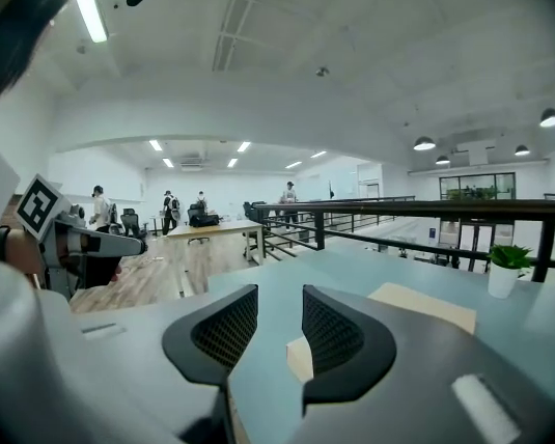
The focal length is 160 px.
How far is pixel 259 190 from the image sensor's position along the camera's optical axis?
532.0 cm

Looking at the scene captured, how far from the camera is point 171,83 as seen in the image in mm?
1565

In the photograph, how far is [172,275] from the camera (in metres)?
2.131

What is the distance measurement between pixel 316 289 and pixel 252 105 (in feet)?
9.336

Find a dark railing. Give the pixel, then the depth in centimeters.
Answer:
(414,210), 61.2 centimeters

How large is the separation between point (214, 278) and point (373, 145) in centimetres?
443.9

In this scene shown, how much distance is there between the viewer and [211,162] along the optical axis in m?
4.994

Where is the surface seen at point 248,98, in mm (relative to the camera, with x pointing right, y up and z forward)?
(-479, 2002, 2064)

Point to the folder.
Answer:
[429,307]

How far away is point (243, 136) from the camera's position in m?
2.269

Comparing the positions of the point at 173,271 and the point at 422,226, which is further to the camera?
the point at 422,226

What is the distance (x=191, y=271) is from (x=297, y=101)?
343.7cm

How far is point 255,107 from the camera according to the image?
2.162 meters

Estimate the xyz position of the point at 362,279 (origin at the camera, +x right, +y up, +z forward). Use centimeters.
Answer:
(30.8, -21.4, 51.3)

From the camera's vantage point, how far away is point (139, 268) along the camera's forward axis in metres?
2.314

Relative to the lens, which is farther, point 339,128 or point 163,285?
point 339,128

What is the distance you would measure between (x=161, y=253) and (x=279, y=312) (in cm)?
384.7

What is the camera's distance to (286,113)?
2368 mm
